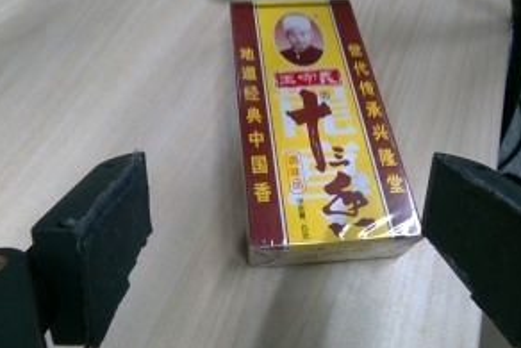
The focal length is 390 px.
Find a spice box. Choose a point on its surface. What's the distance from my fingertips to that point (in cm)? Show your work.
Where the fingertips would meet: at (286, 177), depth ≈ 11.4 cm
Spice box: at (322, 129), depth ≈ 14.7 cm
Forward = object depth - fingertip depth = 14.7 - 11.4 = 3.3 cm
Right of the fingertips ≈ 1.6 cm
Down from the fingertips ≈ -1.6 cm
Straight-line distance = sqrt(forward^2 + right^2 + down^2) = sqrt(3.3^2 + 1.6^2 + (-1.6)^2) = 4.0 cm
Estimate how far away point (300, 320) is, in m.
0.14
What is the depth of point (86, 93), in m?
0.18
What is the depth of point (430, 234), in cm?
9.6
